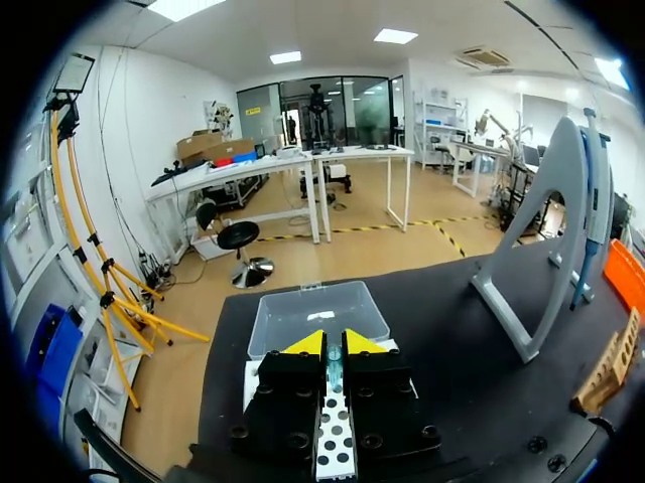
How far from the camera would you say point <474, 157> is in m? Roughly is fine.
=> About 3.2 m.
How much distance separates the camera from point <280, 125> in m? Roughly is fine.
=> About 4.7 m.
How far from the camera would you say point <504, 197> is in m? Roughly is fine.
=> About 2.1 m.
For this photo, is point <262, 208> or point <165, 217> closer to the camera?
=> Point <165, 217>.
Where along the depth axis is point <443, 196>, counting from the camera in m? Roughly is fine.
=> About 2.6 m.
